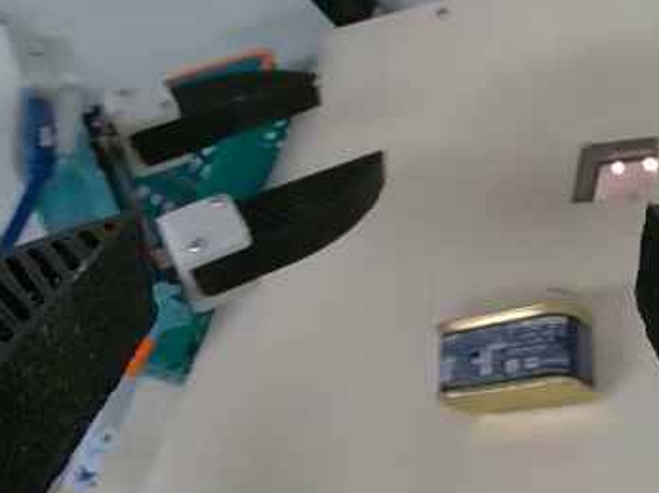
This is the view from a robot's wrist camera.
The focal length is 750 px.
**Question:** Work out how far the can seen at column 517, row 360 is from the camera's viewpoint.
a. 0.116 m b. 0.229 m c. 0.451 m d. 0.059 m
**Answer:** c

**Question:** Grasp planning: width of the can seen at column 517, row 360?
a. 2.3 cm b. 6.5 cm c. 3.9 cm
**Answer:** b

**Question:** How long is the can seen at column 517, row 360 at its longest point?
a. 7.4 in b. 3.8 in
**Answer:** b

